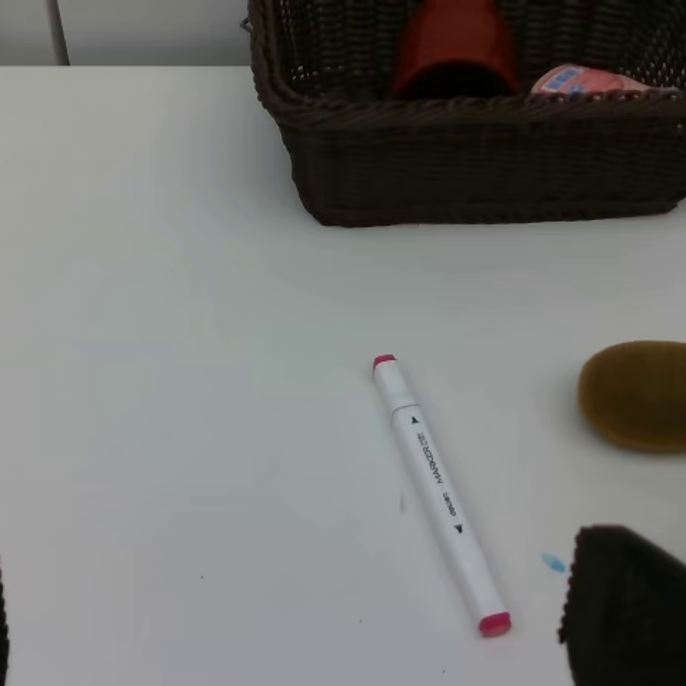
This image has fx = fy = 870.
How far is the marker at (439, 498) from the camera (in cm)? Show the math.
Actual span ≈ 15.4 cm
Edge pixels: (379, 358), (498, 635)
Span in pixels = √((498 - 379)² + (635 - 358)²) = 301 px
Distance from the camera = focal length × actual span / span in pixels = 870 × 15.4 / 301 = 44.5 cm
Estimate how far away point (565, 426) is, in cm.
45.2
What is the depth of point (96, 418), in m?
0.458
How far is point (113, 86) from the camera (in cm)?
64.9
